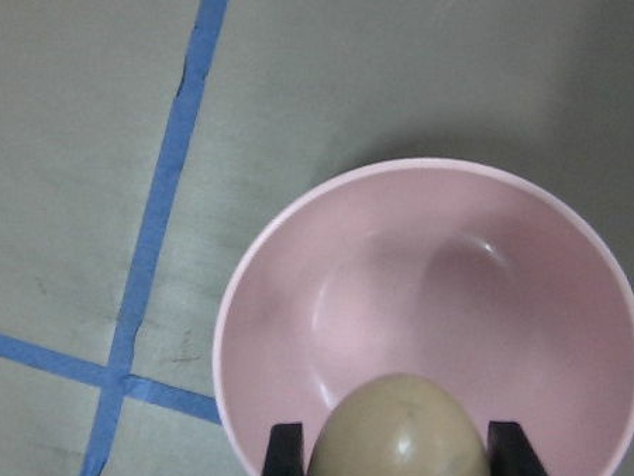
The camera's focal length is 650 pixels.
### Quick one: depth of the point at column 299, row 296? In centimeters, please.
24.4 centimeters.

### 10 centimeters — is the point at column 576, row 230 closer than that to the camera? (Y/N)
N.

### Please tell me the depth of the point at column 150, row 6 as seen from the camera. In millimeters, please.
244 millimeters.

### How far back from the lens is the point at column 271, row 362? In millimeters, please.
237 millimeters.

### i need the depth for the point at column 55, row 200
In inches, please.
10.4 inches.

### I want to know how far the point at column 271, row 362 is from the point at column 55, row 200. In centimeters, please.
10.9 centimeters.

